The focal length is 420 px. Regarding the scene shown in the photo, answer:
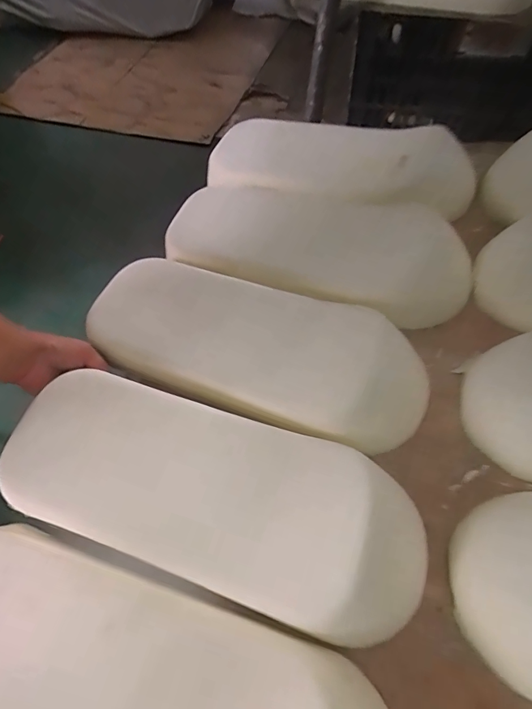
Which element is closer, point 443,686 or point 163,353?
point 443,686

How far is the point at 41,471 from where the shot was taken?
0.408 meters

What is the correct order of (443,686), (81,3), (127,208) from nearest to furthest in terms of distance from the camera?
(443,686)
(127,208)
(81,3)

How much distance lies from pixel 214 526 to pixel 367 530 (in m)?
0.139

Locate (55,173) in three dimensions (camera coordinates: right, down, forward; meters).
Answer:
(-0.627, -0.539, 1.246)

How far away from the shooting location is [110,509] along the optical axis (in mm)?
393

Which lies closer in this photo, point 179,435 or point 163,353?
point 179,435

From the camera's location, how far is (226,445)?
43.0 cm

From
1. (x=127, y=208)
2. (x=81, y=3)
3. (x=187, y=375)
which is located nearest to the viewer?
(x=187, y=375)

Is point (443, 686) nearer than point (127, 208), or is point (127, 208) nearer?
point (443, 686)

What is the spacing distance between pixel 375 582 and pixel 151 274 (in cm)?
43.6

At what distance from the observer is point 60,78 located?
4.782ft

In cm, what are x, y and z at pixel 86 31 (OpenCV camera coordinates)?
(-68.1, -122.3, 158.7)

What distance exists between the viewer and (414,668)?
0.352 metres

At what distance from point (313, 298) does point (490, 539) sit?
1.014ft

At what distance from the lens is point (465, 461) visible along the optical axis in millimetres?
430

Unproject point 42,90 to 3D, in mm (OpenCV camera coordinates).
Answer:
(-740, -877, 1389)

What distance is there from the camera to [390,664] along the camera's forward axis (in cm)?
35.5

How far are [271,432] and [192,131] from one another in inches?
45.76

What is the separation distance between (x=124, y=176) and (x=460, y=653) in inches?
52.40

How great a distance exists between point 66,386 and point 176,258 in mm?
235

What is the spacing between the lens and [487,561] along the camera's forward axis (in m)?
0.352

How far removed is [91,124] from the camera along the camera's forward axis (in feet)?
4.313
